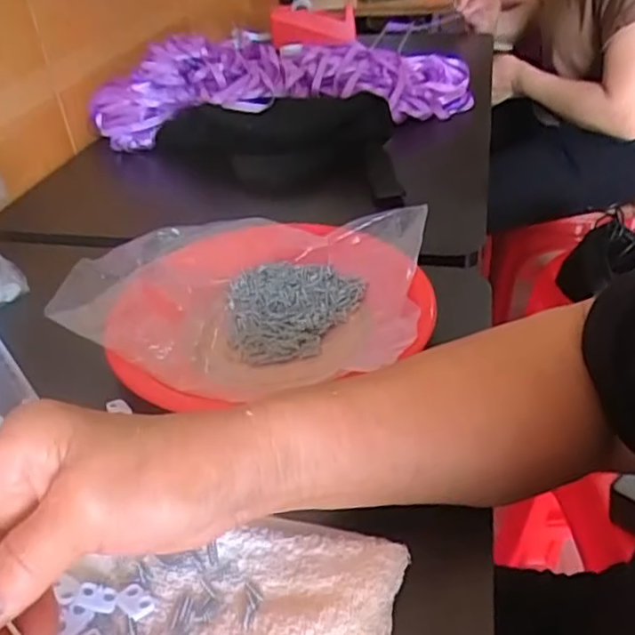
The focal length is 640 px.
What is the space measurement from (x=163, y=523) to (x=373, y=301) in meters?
0.289

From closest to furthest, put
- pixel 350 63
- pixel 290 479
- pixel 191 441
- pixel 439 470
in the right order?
pixel 191 441
pixel 290 479
pixel 439 470
pixel 350 63

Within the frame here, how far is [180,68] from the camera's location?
772 millimetres

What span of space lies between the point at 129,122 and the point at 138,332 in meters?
0.419

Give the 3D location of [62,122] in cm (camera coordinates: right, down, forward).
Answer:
(-30.0, -23.0, 75.7)

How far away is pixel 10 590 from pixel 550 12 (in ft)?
4.037

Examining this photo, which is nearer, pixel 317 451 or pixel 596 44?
pixel 317 451

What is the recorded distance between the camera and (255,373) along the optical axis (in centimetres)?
43.9

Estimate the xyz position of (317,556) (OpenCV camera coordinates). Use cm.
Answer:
(0.0, 11.3, 30.4)

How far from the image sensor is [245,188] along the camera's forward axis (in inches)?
28.45

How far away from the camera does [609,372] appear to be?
311 mm

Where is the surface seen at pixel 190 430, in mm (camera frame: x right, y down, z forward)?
(-50, 45, 254)

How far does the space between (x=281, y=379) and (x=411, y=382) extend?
0.455 ft

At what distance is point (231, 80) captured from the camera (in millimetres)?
782

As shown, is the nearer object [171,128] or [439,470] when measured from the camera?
[439,470]

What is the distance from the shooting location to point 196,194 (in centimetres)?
74.0

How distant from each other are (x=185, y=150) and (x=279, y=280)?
0.326m

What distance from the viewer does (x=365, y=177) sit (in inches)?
30.01

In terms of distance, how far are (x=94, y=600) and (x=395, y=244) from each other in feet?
1.090

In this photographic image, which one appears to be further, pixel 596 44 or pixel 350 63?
pixel 596 44

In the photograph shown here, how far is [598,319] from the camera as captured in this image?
324mm

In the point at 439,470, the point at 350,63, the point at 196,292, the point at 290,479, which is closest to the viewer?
the point at 290,479

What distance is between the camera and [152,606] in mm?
291
